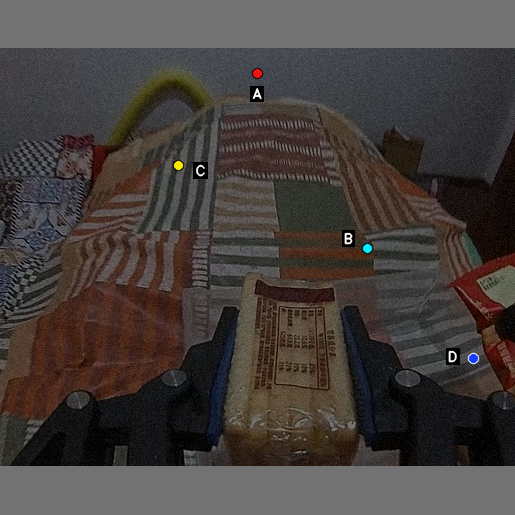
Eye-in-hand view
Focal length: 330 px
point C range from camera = 50.4 cm
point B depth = 39.3 cm
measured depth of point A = 129.7 cm
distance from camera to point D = 28.5 cm
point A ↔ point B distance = 121.6 cm
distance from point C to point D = 49.0 cm
